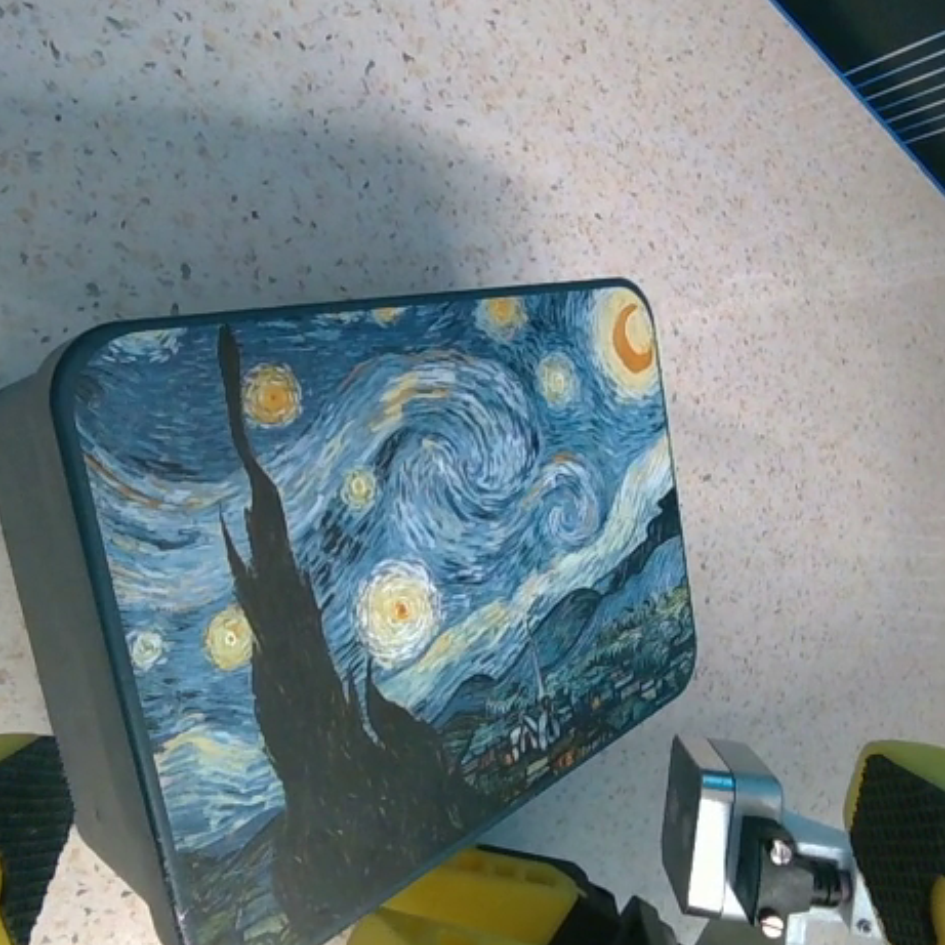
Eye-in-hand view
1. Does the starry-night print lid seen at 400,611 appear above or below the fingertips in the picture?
above
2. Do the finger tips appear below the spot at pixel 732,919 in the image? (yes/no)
no
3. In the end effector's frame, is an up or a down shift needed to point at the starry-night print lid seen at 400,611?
down
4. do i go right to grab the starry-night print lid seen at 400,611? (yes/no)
no
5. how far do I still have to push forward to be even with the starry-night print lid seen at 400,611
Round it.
8 centimeters
